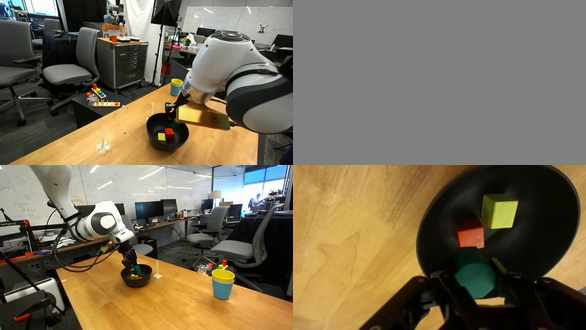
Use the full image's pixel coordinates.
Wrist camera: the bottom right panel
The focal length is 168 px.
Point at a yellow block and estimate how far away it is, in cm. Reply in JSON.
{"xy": [505, 214], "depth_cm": 19.8}
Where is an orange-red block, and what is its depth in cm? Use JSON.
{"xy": [471, 237], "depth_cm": 21.1}
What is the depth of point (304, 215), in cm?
20.9
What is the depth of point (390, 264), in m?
0.266
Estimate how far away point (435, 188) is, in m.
0.204
